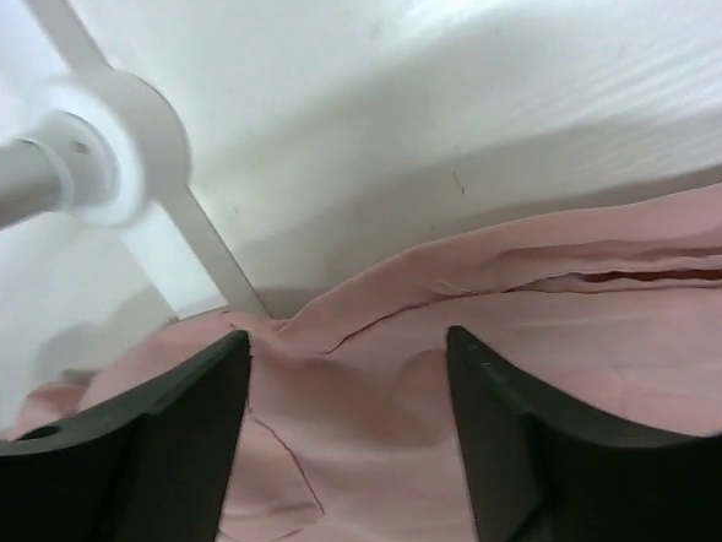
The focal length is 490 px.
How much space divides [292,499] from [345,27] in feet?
0.629

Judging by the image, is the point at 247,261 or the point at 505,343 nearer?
the point at 505,343

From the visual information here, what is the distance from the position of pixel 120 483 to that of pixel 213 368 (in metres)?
0.043

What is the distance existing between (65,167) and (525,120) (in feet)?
0.522

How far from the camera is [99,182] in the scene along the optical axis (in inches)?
7.03

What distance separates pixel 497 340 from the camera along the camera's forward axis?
6.68 inches

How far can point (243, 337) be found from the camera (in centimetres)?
14.1

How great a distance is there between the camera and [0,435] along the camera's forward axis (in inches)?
13.28

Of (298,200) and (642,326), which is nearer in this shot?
(642,326)

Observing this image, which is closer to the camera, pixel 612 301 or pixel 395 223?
pixel 612 301

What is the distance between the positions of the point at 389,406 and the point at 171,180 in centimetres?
12.7

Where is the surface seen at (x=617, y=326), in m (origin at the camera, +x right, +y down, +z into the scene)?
(0.083, 0.018, 0.155)

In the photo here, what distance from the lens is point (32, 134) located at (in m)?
0.168

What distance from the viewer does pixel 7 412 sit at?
0.322 meters

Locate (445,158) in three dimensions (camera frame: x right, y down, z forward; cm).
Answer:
(3.1, -4.1, 17.8)

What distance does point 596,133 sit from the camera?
6.38 inches

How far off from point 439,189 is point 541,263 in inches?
1.90

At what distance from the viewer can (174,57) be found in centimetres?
18.7

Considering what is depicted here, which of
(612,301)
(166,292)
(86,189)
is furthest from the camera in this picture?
(166,292)

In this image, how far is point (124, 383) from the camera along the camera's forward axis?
219mm

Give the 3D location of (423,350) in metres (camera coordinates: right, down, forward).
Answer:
(0.023, 0.029, 0.178)

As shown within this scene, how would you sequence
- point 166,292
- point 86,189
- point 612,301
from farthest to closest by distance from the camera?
point 166,292 → point 86,189 → point 612,301

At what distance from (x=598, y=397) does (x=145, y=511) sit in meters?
0.146
